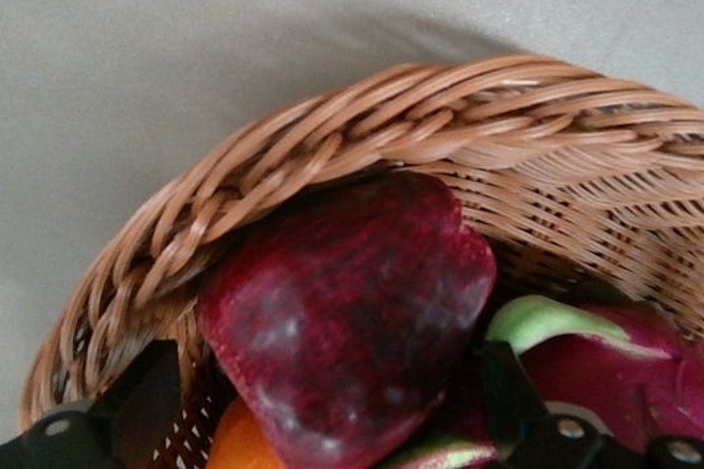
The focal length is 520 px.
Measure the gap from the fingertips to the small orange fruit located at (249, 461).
3.5cm.
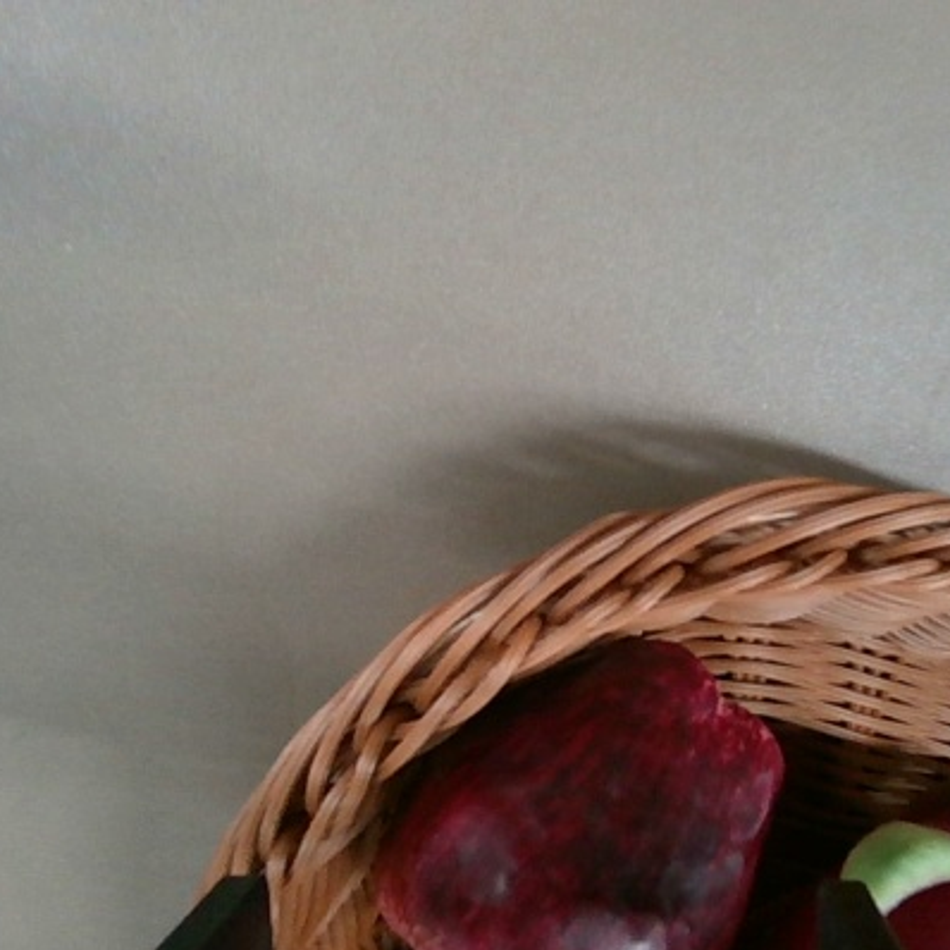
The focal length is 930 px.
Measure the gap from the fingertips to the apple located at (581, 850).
1.9cm.
